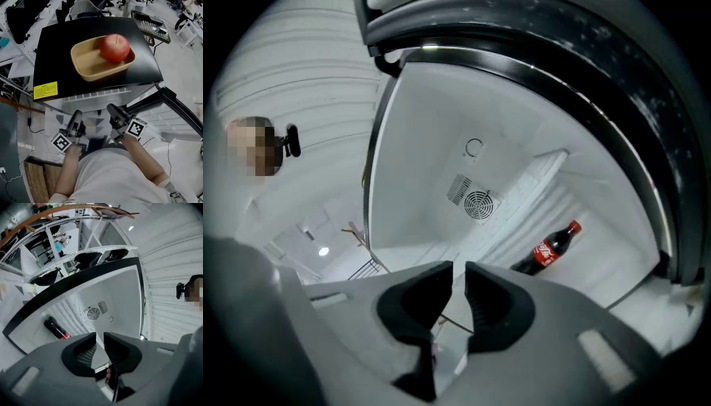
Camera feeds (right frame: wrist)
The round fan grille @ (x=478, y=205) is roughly 8.5 cm across.
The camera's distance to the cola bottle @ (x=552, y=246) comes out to 23.1 cm.
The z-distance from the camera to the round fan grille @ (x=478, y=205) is 32.7 cm.
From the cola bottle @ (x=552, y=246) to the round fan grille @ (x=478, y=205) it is 21.7 cm.
